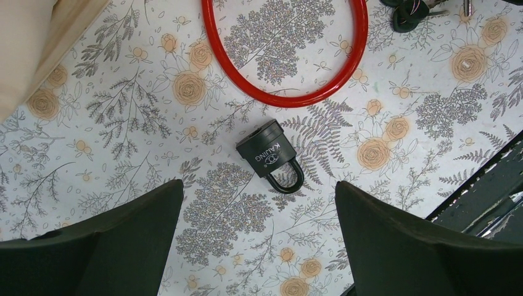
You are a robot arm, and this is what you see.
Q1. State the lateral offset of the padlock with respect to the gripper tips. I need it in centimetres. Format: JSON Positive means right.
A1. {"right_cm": 0.6}

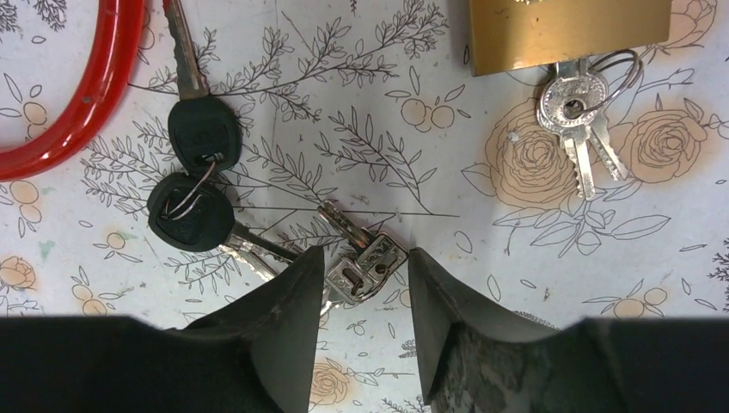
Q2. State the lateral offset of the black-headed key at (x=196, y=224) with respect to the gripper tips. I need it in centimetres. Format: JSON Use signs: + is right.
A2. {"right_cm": -6.3}

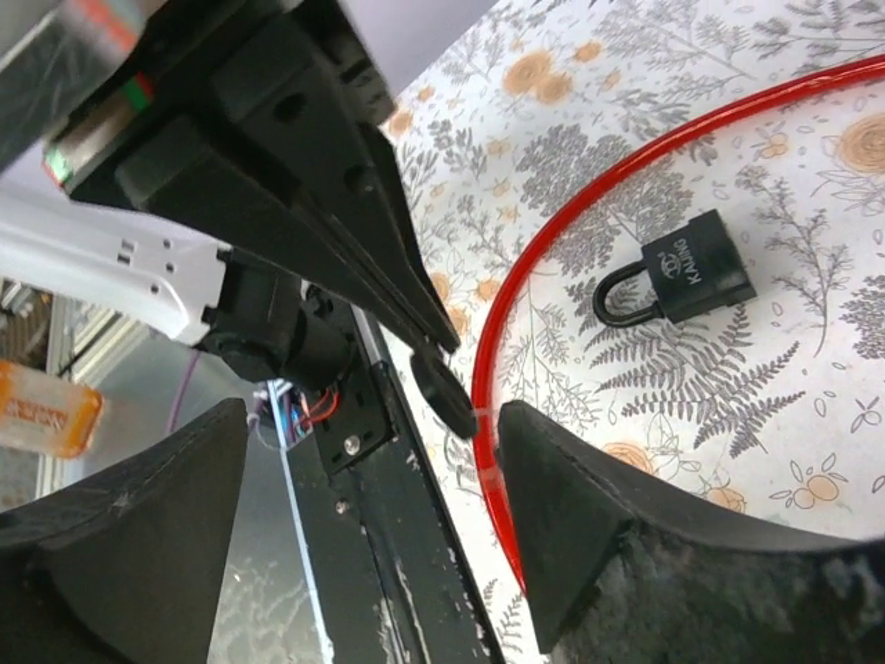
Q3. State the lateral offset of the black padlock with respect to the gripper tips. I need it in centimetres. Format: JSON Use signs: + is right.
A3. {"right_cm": 18.6}

